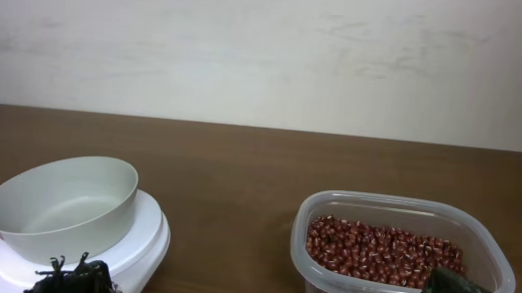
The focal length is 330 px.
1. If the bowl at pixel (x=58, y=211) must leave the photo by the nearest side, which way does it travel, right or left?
Left.
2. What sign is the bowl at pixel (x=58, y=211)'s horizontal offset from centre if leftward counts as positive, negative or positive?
Positive.
